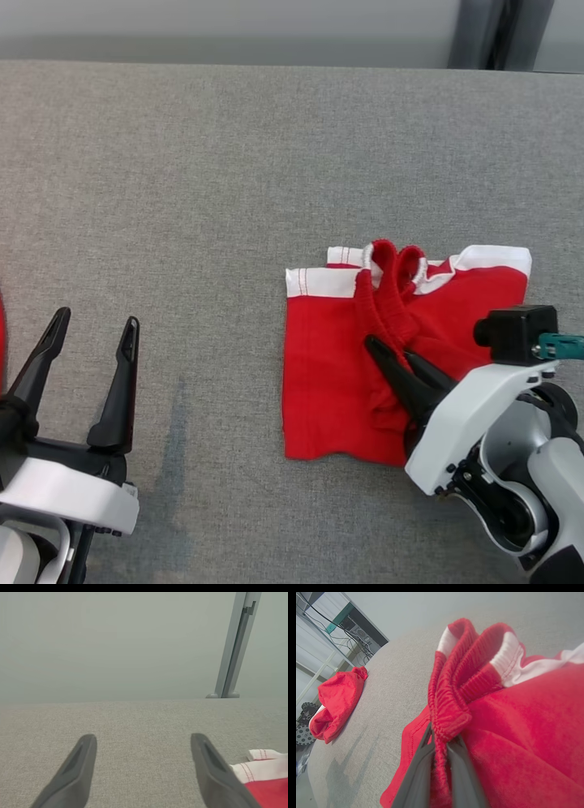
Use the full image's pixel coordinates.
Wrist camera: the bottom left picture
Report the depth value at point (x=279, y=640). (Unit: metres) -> approximately 0.709 m
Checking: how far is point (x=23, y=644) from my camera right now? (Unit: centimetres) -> approximately 61.1 cm
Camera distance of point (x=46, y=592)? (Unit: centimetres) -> approximately 57.0 cm
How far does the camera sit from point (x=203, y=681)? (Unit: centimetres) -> approximately 73.5 cm
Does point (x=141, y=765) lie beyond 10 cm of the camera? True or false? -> true
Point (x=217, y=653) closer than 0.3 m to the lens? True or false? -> false
